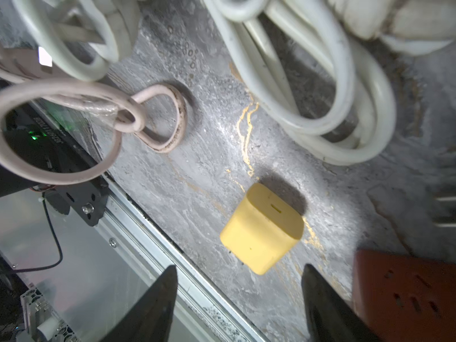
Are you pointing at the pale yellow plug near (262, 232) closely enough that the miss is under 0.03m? Yes
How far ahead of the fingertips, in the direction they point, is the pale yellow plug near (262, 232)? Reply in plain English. Ignoring sideways offset, the pale yellow plug near (262, 232) is ahead of the fingertips along the approach axis by 2.6cm.
